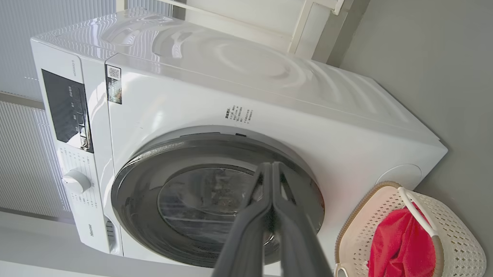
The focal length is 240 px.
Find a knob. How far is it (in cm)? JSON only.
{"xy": [75, 182], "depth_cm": 51.9}
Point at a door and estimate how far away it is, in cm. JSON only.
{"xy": [140, 189], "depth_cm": 51.1}
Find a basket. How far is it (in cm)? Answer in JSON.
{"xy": [466, 257], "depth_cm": 38.2}
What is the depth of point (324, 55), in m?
1.248
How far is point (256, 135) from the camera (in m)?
0.466
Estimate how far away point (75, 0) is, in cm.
117.0
